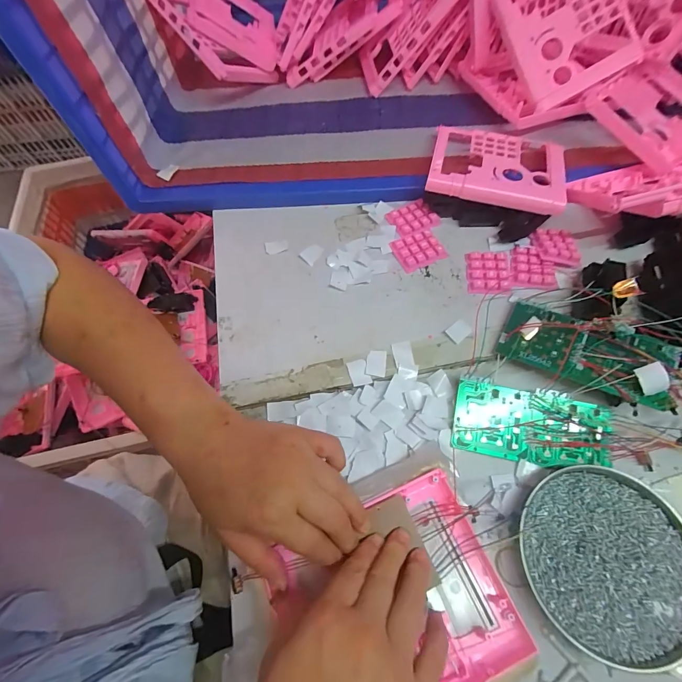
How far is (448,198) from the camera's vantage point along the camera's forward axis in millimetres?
448

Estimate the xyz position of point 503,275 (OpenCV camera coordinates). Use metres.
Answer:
(0.191, -0.077, 0.417)

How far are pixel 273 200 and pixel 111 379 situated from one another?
327 millimetres

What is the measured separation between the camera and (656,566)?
0.282 meters

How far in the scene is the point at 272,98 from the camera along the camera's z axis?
585 millimetres

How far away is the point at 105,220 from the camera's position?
1117 mm

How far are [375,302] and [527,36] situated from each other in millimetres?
397

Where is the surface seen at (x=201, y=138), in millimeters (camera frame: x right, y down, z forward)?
(-215, -311, 546)

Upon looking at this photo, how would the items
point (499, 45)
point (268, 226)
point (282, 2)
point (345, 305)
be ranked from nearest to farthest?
1. point (345, 305)
2. point (268, 226)
3. point (499, 45)
4. point (282, 2)

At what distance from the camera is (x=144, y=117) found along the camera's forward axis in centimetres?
49.7

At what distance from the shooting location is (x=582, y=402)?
34.5cm

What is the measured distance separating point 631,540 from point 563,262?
285mm

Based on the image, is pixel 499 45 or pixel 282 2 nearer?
pixel 499 45

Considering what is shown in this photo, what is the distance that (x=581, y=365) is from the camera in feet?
1.124

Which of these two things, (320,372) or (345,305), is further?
(345,305)

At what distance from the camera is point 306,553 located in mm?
243

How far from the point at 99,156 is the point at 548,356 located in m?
0.562

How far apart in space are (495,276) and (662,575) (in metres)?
0.303

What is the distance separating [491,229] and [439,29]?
1.018 feet

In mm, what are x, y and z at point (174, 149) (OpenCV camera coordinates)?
(-249, -286, 531)

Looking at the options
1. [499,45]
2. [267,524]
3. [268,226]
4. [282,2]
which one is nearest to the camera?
[267,524]

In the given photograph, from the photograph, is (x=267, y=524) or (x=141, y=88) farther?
(x=141, y=88)

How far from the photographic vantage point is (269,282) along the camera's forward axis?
1.439ft
